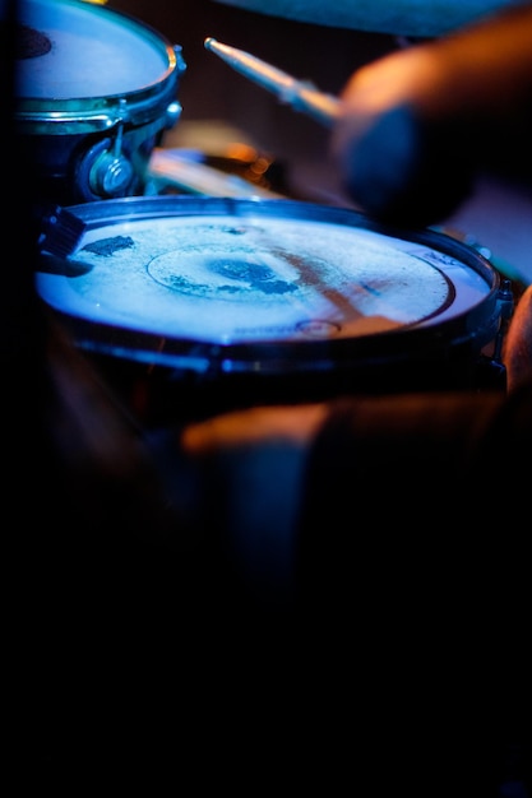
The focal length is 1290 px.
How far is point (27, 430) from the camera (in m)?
0.958
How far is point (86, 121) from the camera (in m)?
1.256
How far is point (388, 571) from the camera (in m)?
0.931
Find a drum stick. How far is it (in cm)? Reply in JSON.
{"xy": [280, 83], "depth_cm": 102.2}
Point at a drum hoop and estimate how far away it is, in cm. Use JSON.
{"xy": [274, 352], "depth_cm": 100.5}
